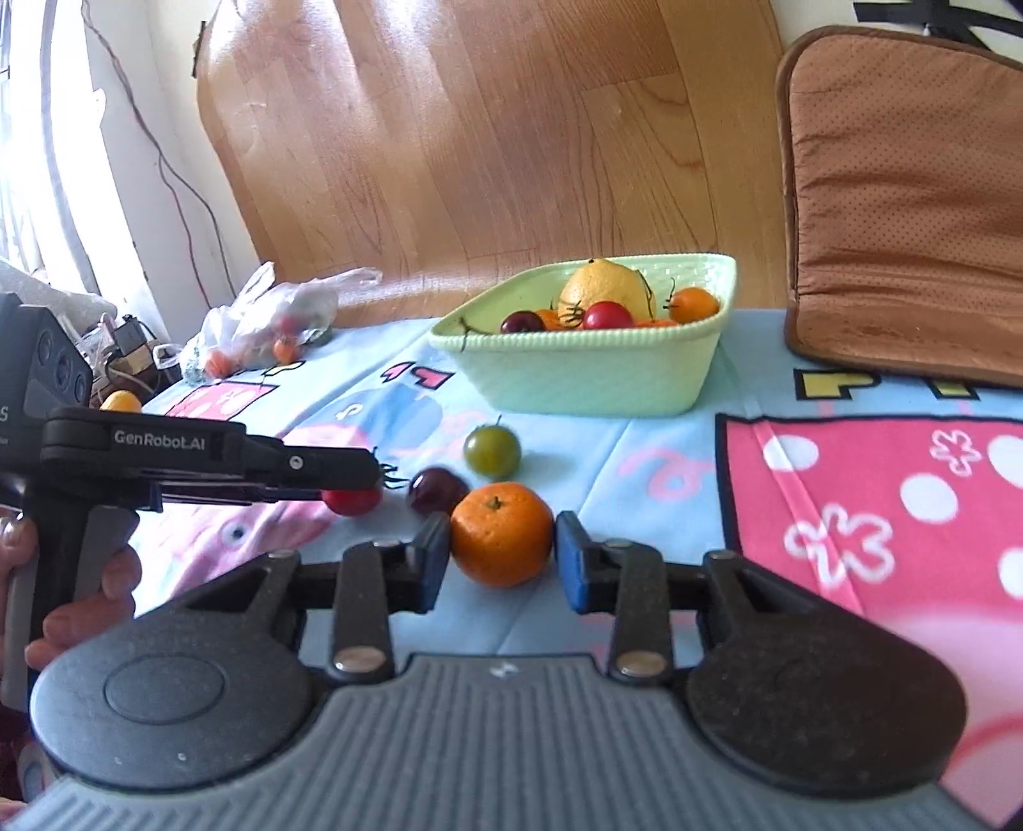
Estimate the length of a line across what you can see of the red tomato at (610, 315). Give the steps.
True size ≈ 2.5 cm
Endpoints: (584, 315), (630, 315)
Size in pixels = 630 - 584 = 46 px
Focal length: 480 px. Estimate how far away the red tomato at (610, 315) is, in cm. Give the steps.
Distance from the camera = focal length * true size / size in pixels = 480 * 2.5 / 46 = 26.1 cm
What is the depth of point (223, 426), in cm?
14.1
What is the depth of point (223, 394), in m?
0.474
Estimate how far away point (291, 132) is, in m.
0.505
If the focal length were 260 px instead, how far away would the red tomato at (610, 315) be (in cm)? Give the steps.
Distance from the camera = focal length * true size / size in pixels = 260 * 2.5 / 46 = 14.1 cm
